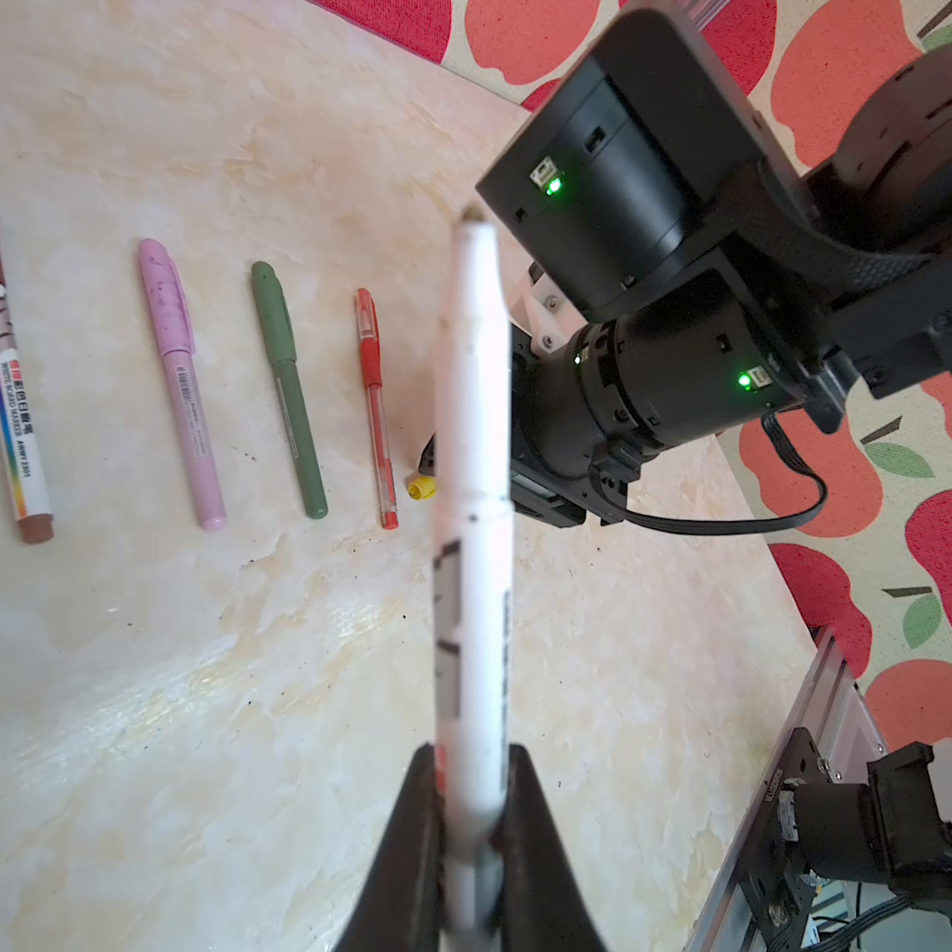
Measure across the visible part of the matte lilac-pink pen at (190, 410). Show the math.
Actual size ≈ 13.8 cm
Edge pixels: (152, 240), (218, 530)
Size in the image = √((218 - 152)² + (530 - 240)²) = 297 px
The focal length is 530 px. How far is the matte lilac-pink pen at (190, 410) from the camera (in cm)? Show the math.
Depth = focal length × actual size / size in the image = 530 × 13.8 / 297 = 24.6 cm
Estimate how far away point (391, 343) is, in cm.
35.9
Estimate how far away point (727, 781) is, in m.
0.423
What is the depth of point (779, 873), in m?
0.405
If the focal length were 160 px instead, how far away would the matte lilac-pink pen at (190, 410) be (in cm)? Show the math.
Depth = focal length × actual size / size in the image = 160 × 13.8 / 297 = 7.4 cm
